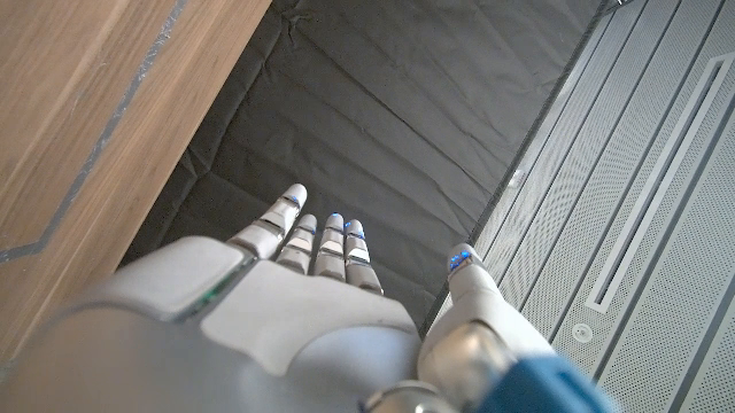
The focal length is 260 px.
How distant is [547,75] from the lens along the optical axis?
0.859 metres

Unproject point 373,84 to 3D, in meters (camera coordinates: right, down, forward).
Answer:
(0.006, -0.334, 0.707)

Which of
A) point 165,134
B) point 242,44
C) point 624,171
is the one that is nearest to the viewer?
point 165,134

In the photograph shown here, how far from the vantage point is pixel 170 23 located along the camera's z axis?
36.7 centimetres

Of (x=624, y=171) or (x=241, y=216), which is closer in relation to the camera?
(x=241, y=216)

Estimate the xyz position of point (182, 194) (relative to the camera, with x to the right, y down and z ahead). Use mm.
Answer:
(-453, -47, 614)

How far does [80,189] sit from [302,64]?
19.36 inches

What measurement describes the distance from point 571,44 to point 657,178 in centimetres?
77.3

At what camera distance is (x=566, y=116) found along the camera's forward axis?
1563mm

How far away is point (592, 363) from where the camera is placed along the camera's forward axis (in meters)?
1.029

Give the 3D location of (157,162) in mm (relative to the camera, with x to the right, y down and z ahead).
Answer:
(-433, -100, 521)

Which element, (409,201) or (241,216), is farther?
(409,201)

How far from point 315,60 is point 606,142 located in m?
1.662

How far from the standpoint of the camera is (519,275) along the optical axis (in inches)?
58.66

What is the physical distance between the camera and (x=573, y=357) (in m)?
1.088

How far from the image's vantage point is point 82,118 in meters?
0.316

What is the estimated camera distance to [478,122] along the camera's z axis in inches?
31.83

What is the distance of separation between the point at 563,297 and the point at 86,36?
164.8cm

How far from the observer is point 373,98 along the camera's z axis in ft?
2.333

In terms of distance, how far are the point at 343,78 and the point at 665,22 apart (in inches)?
81.73

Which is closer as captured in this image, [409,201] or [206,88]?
[206,88]

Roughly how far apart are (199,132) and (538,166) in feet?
5.611

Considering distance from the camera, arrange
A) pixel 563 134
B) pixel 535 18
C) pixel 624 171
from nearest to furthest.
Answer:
1. pixel 535 18
2. pixel 624 171
3. pixel 563 134
